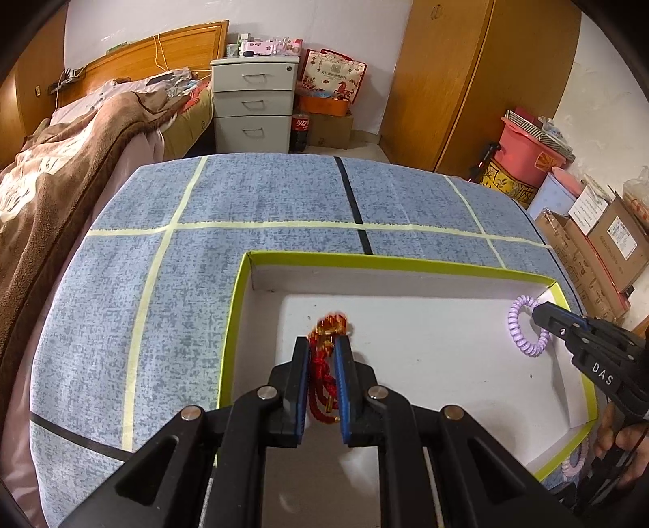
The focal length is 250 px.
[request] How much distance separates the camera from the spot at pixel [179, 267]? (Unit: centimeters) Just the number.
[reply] 15.3
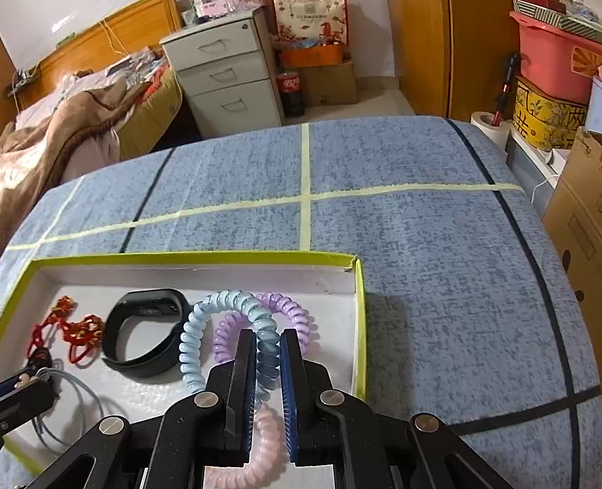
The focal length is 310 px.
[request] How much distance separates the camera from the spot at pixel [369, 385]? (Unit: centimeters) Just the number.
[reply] 13.6
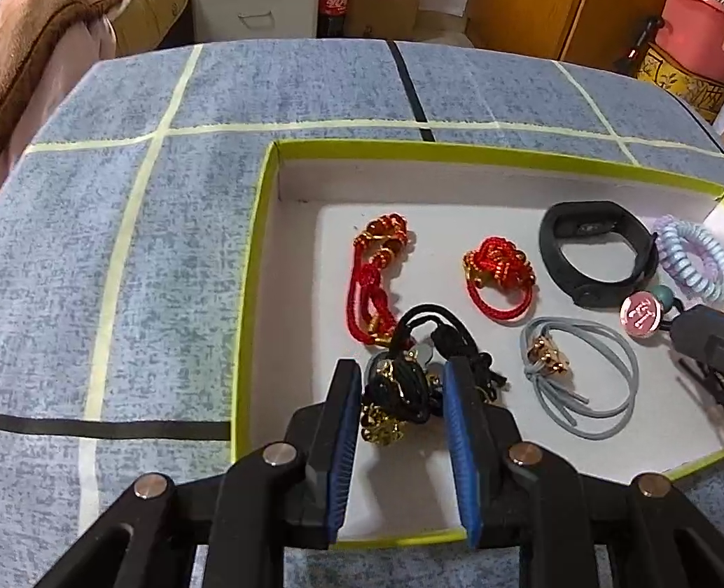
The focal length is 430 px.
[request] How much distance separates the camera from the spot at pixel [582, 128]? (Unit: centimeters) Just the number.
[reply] 26.3
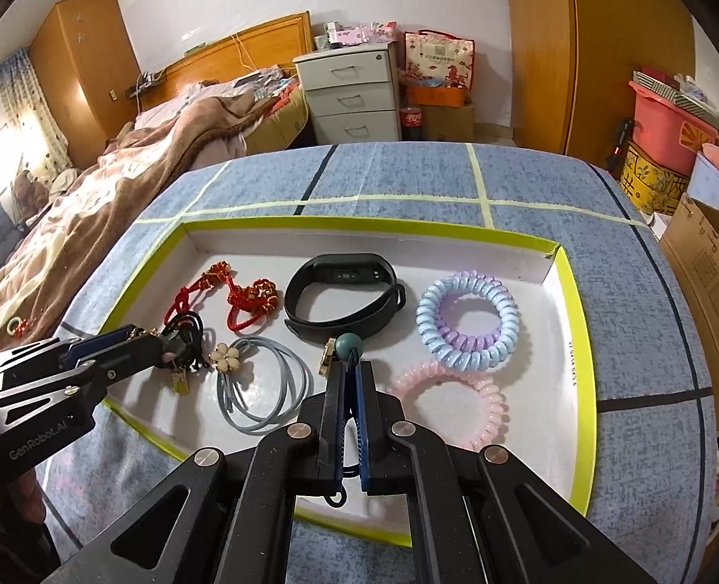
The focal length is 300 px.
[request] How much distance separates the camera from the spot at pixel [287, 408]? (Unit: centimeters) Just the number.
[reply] 13.5
